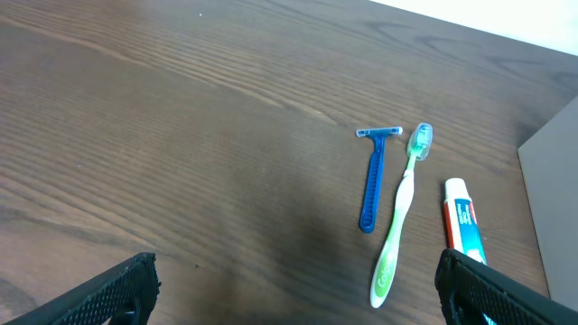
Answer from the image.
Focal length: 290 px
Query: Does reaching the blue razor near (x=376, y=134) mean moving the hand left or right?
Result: I'd say right.
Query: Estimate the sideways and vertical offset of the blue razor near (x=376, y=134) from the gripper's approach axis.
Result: Shift 8.7 cm to the right and 3.3 cm down.
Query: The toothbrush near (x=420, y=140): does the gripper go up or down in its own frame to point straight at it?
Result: Move the gripper down.
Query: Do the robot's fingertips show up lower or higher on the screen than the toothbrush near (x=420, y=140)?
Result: The robot's fingertips are lower in the image.
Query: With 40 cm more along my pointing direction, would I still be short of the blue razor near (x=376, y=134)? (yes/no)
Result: no
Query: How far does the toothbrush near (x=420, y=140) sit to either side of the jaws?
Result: Approximately 12.7 cm to the right.
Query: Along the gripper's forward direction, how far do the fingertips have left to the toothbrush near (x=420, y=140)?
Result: 19.5 cm.
